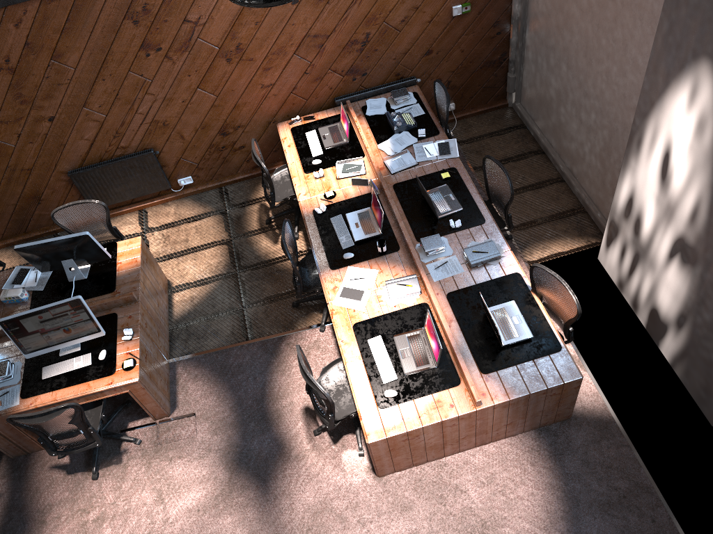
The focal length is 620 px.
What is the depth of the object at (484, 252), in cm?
559.9
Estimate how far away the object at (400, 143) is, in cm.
671.1
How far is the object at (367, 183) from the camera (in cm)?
634.2
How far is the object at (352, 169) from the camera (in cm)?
654.8
